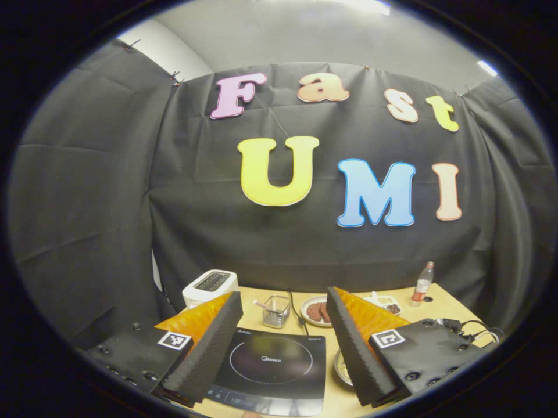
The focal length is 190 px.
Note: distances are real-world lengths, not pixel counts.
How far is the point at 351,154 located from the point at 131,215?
109.8cm

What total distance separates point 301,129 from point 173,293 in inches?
51.53

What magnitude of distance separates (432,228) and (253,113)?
107.9 centimetres

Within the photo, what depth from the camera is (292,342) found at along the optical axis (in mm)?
415

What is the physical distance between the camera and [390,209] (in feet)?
2.348

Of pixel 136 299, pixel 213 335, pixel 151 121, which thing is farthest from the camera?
pixel 151 121

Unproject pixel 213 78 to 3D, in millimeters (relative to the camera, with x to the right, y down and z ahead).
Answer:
(-405, -913, 808)

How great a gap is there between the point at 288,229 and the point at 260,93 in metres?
0.791

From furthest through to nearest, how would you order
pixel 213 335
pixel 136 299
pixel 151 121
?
pixel 151 121
pixel 136 299
pixel 213 335

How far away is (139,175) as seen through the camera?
30.06 inches

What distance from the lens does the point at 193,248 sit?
35.20 inches

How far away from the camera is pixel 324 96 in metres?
0.744

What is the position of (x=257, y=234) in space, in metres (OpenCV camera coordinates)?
(-0.096, 0.130, 0.828)

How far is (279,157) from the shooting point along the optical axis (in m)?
0.794

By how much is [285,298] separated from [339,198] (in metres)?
0.515

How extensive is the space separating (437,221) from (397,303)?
0.479 meters

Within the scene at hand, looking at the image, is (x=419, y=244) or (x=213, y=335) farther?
(x=419, y=244)

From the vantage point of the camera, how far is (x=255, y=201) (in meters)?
0.814

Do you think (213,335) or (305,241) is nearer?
(213,335)

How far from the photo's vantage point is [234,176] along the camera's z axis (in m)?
0.817

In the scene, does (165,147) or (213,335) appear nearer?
(213,335)

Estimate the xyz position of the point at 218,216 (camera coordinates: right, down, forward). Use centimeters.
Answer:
(-28.5, 3.8, 84.6)

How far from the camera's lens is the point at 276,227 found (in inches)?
31.85
